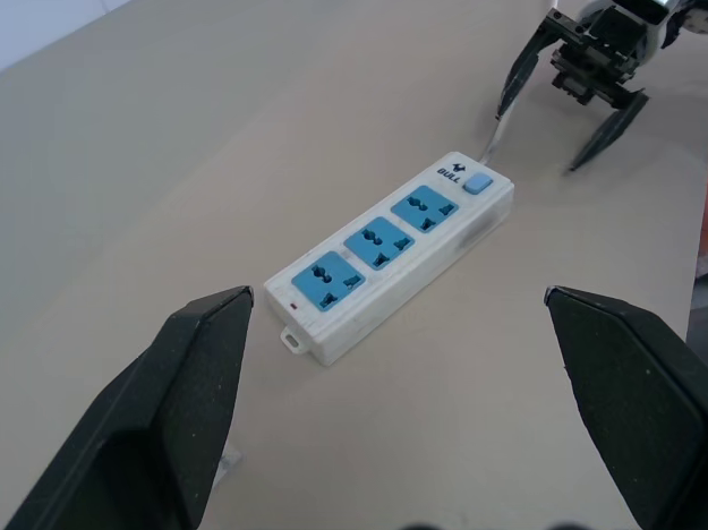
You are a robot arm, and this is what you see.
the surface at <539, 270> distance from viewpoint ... 29.1 centimetres.
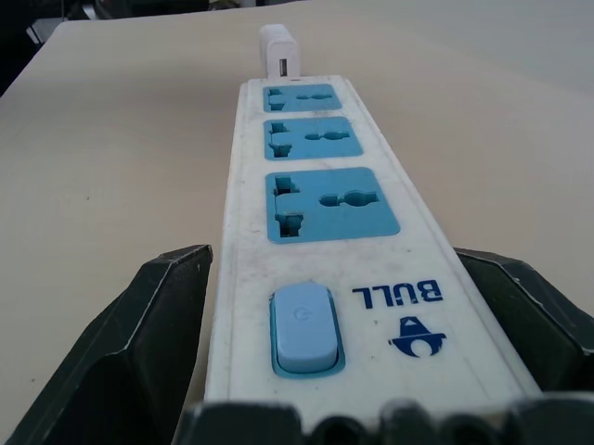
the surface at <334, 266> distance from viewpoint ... 8.3 centimetres.
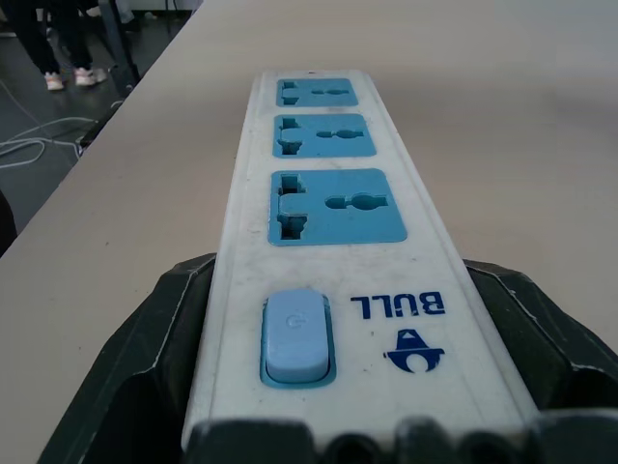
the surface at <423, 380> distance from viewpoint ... 6.2 centimetres.
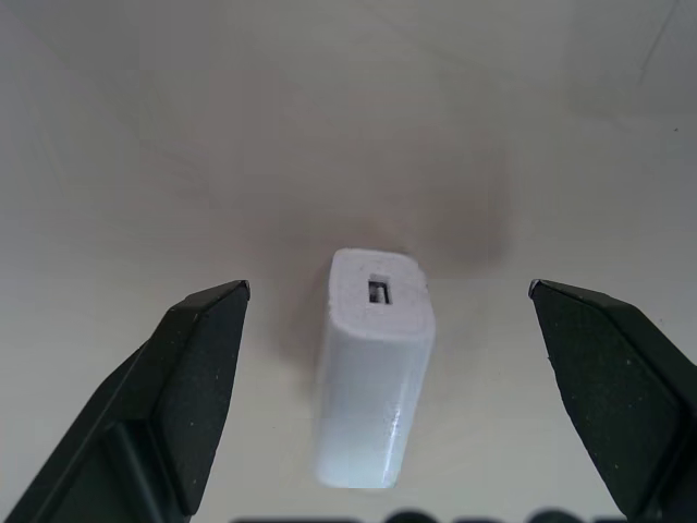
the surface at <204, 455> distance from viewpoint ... 7.5 centimetres.
